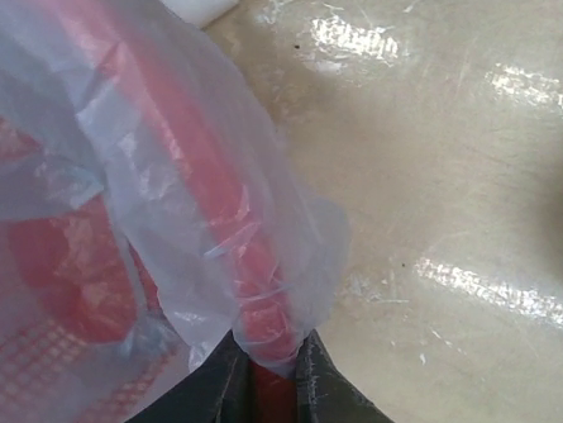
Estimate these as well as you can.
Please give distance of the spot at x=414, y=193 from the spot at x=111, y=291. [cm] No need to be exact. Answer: About 20 centimetres.
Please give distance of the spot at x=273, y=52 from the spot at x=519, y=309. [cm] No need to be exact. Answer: About 22 centimetres.
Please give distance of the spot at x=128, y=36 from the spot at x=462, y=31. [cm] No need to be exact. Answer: About 22 centimetres.
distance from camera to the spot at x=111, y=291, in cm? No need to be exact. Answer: About 31 centimetres.
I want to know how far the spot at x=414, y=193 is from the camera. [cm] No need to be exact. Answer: About 30 centimetres.
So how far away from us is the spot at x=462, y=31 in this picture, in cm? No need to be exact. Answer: About 28 centimetres.
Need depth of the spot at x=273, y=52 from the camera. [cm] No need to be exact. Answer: About 31 centimetres.
